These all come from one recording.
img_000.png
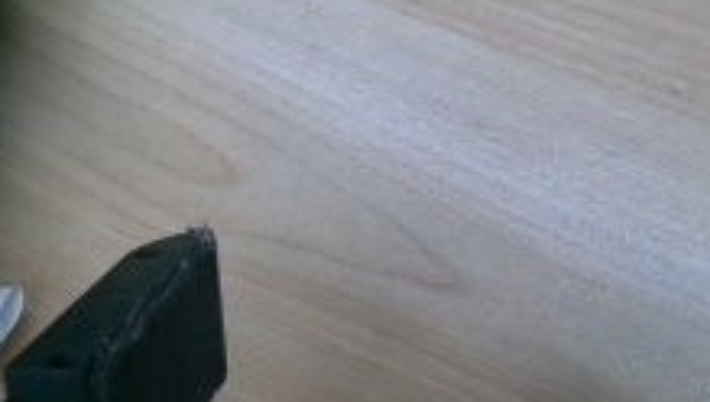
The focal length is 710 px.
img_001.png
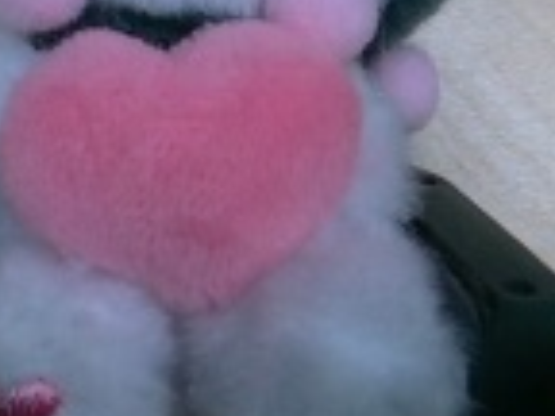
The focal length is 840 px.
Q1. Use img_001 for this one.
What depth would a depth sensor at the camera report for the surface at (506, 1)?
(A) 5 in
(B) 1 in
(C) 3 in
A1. A

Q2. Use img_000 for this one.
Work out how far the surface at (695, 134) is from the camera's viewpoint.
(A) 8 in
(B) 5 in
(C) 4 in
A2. B

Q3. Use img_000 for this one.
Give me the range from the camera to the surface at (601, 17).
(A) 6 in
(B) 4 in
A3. A

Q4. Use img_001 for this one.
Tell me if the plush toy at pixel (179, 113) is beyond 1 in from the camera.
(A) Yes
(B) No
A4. A

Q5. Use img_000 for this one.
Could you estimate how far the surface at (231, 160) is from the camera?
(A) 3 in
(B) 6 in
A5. B

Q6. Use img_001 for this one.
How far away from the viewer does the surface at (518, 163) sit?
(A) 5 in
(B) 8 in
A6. A

